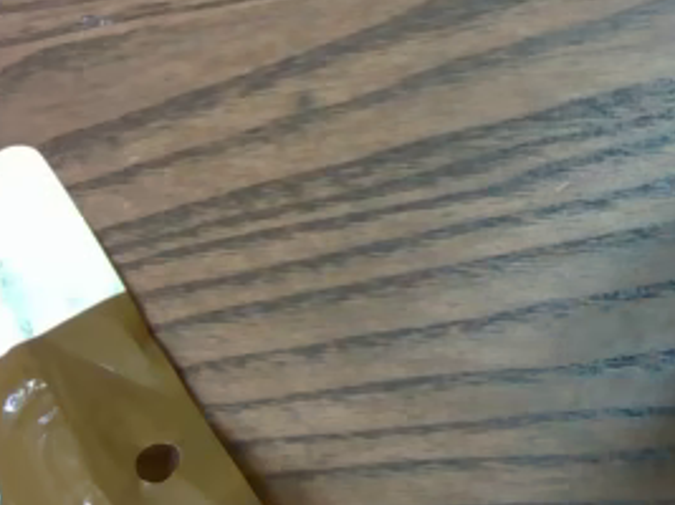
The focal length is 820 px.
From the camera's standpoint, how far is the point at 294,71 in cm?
15.5

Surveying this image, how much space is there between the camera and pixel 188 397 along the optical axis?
15.9 centimetres

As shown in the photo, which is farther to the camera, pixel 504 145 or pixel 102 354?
pixel 102 354

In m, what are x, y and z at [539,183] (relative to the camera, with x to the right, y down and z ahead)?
(0.033, -0.011, 0.131)

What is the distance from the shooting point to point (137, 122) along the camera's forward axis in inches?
6.74

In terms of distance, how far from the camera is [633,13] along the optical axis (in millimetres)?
125

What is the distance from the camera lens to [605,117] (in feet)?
0.41

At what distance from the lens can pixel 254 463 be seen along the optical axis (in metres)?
0.15

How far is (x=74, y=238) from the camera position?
17.5 centimetres

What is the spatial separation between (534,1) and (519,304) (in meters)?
0.05

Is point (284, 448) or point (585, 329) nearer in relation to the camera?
point (585, 329)

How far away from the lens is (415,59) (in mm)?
143

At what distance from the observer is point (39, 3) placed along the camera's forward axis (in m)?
0.19

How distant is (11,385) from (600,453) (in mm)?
108

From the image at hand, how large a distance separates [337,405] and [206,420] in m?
0.03

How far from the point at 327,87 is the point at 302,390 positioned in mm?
54

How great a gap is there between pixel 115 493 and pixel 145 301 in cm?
3.7

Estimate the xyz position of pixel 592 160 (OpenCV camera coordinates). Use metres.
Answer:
(0.041, -0.015, 0.127)

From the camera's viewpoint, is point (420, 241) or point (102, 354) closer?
point (420, 241)

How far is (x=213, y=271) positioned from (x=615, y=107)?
0.260 feet

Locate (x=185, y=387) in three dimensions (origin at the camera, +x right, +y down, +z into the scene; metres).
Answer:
(-0.028, 0.026, 0.161)
